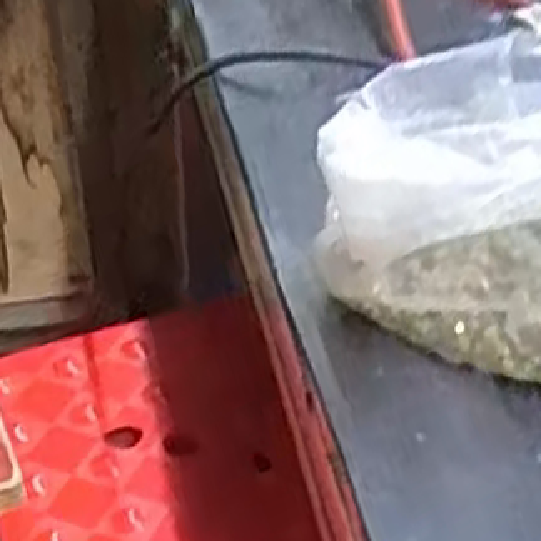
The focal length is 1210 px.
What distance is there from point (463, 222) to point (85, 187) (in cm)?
99.3

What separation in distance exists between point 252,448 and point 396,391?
13.34 inches

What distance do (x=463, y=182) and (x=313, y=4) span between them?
1.213ft

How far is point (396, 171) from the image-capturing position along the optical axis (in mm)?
457

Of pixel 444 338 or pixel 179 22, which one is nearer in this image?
pixel 444 338

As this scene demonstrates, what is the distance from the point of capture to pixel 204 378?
873mm

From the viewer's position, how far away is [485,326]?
20.33 inches

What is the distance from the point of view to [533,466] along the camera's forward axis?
472mm

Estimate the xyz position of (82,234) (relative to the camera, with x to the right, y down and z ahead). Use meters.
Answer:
(-0.225, -0.042, 1.449)

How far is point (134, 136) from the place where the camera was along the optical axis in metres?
1.355

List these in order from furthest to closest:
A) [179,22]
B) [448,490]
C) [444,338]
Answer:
[179,22] → [444,338] → [448,490]

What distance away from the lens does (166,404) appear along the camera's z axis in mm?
857

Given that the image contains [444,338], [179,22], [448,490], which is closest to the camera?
[448,490]

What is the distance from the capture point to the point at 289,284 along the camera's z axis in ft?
1.868

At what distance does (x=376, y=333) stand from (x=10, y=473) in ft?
0.652

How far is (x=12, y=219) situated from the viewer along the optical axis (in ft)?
4.675

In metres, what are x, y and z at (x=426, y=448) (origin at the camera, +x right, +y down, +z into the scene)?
(0.062, 0.071, 0.479)

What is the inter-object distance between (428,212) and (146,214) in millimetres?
988

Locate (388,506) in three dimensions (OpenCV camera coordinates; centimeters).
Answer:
(4.4, 8.8, 44.7)

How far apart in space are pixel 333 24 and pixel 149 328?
0.276m

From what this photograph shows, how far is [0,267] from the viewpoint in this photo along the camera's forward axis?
145.2 cm
